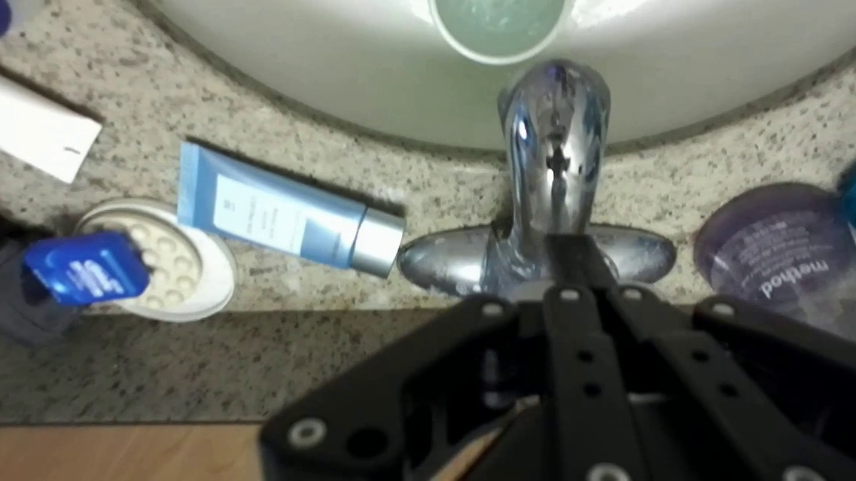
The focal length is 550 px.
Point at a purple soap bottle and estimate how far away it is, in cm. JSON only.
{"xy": [778, 255], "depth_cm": 26.8}
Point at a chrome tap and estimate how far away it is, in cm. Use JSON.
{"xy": [556, 150], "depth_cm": 20.1}
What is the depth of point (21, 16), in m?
0.221
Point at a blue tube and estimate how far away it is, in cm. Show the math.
Location: (281, 211)
Endpoints: (178, 179), (395, 257)
Span in pixels = √((395 − 178)² + (257 − 179)²) = 231 px
True span ≈ 11.9 cm
Depth = focal length × true span ÷ span in pixels = 550 × 11.9 ÷ 231 = 28.3 cm
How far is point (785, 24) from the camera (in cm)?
30.7
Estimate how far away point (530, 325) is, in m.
0.125
